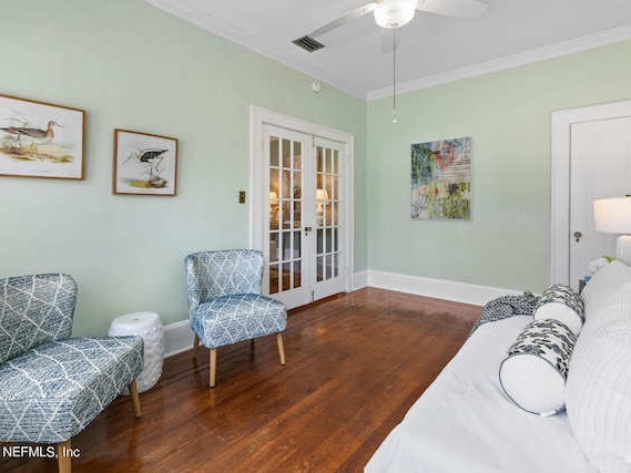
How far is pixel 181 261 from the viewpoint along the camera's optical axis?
2.81 m

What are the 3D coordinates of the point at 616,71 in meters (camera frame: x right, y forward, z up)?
(2.87, 3.24, 1.57)

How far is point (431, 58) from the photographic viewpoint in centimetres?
369

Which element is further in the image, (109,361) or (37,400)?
(109,361)

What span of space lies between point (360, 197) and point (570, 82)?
8.57ft

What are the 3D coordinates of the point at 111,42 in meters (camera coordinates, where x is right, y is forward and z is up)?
(-1.43, 2.36, 1.36)

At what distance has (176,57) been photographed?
107 inches

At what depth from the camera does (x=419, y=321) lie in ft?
11.5

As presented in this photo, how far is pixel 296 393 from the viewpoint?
2.15 m

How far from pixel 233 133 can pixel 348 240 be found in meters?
2.21

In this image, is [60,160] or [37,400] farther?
[60,160]

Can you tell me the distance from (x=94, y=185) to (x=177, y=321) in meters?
1.23

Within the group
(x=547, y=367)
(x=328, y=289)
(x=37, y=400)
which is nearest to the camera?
(x=547, y=367)

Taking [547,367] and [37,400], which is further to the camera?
[37,400]

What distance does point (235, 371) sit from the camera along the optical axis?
243 cm

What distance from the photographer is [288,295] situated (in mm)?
3849

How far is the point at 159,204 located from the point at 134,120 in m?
0.64

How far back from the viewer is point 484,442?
0.91 meters

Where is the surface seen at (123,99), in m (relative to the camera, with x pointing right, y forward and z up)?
(-1.39, 2.43, 0.99)

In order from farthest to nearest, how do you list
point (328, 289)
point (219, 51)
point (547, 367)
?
point (328, 289)
point (219, 51)
point (547, 367)

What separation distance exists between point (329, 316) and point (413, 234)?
5.61 ft

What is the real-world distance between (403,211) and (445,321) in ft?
5.52

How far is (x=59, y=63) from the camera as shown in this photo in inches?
84.1
